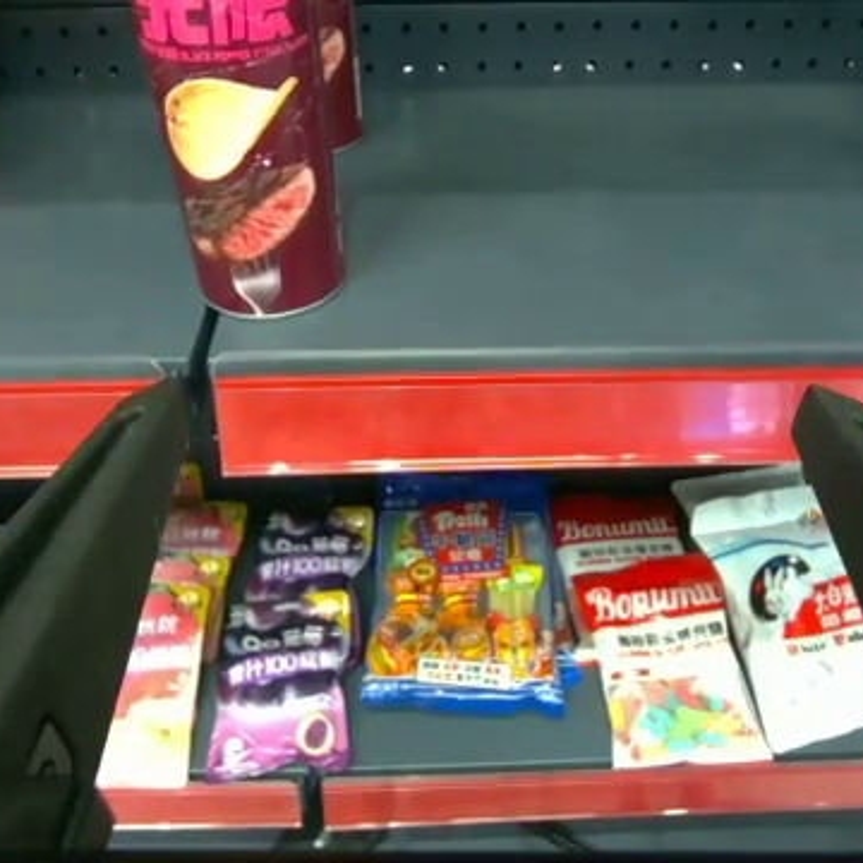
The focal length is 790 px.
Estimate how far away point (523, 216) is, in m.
0.399
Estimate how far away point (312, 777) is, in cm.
60.7
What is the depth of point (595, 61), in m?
0.526
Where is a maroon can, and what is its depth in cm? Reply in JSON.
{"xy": [233, 51], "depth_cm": 25.8}
